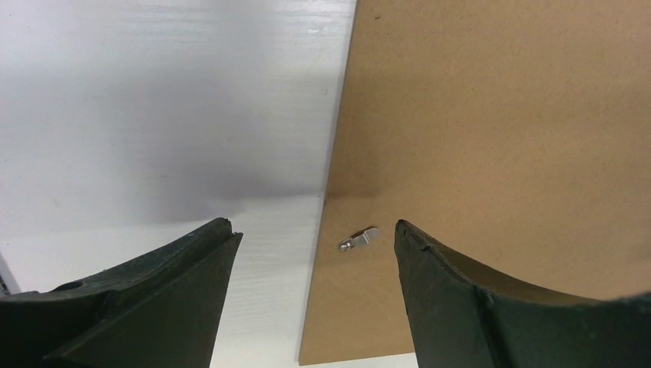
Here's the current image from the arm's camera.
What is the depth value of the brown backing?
16.5 centimeters.
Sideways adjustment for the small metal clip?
Right 2.5 centimeters.
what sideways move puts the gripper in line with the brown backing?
Right 9.0 centimeters.
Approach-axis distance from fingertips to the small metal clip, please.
1.2 centimeters.
